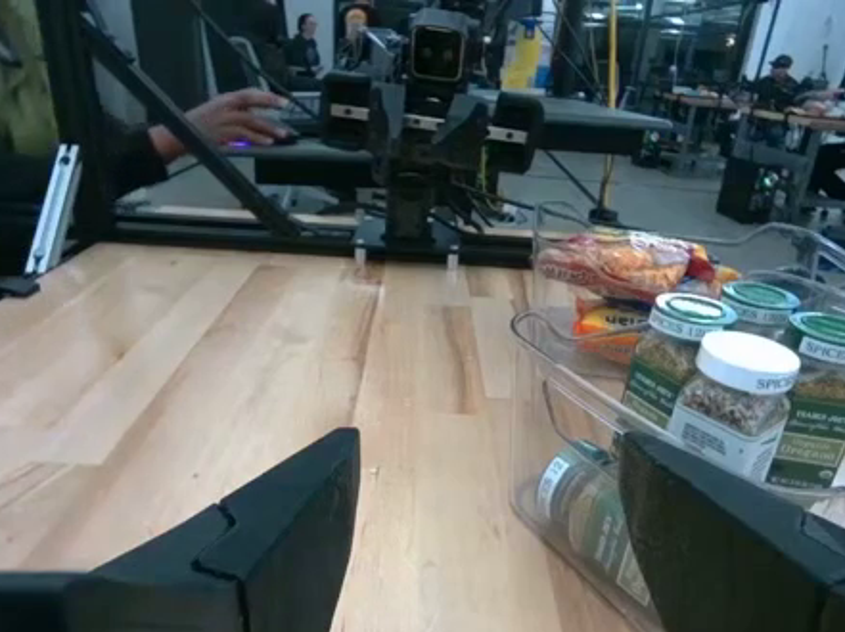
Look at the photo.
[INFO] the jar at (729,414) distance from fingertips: 19.6cm.
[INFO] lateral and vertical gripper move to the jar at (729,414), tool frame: Right: 11.4cm, down: 6.6cm.
